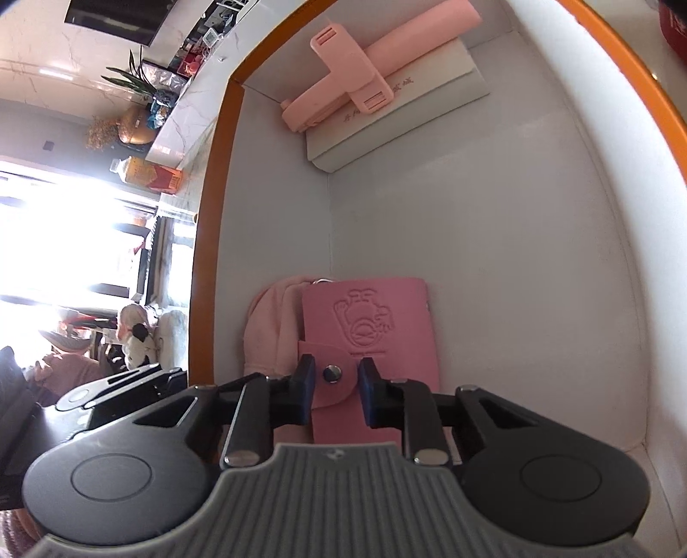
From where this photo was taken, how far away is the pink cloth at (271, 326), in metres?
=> about 0.168 metres
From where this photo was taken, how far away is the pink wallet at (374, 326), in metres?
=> about 0.169 metres
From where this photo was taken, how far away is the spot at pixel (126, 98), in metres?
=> about 1.767 metres
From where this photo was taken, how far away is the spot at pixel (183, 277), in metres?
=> about 0.523 metres
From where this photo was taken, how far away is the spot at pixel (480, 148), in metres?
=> about 0.179 metres
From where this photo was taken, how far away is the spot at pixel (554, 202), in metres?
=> about 0.145 metres
